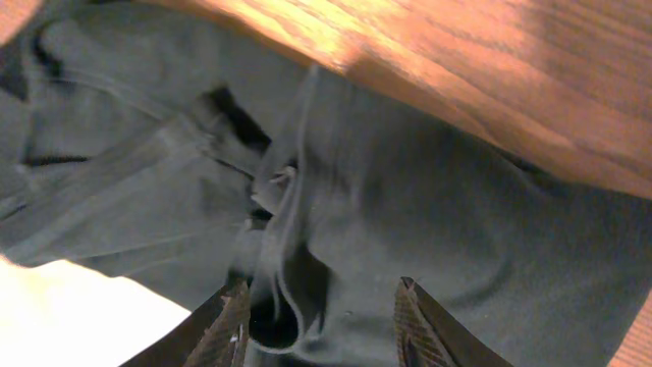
- The black garment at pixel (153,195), left or right of the fingertips, and how much, in mm? Digits only. Positive means right.
= -89
- Camera distance of the black garment, in mm? Digits only.
= 172
